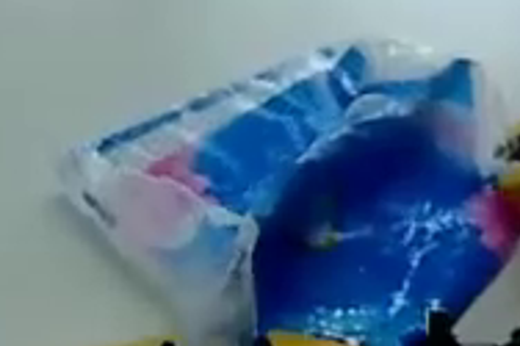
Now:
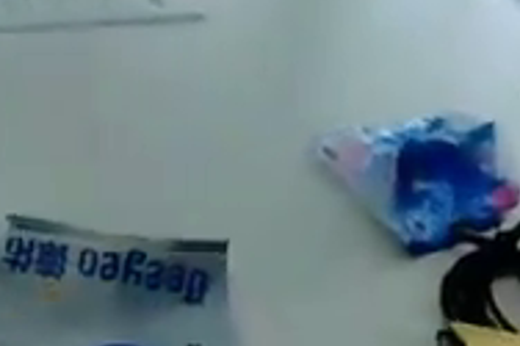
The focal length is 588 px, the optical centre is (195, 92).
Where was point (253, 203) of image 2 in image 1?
out of view
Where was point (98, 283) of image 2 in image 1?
out of view
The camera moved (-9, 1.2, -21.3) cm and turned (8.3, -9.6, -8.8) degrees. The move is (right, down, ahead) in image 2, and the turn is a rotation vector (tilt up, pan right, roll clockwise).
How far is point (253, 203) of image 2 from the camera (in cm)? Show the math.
Same point in image 1: out of view, so can't triangulate
Depth by eye ≈ 32.7 cm
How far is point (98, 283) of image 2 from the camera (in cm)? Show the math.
Same point in image 1: out of view, so can't triangulate
Depth by eye ≈ 23.8 cm
